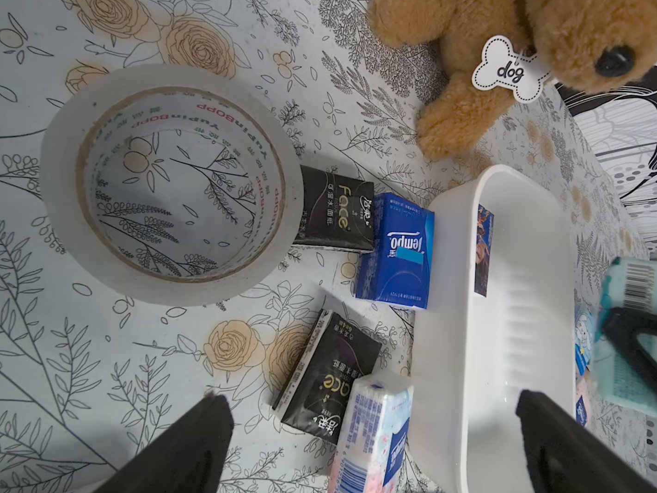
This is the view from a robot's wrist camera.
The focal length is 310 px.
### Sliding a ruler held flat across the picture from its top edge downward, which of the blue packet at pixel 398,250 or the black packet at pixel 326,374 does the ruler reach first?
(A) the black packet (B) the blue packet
(B) the blue packet

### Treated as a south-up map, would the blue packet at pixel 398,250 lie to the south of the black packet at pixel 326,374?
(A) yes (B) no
(A) yes

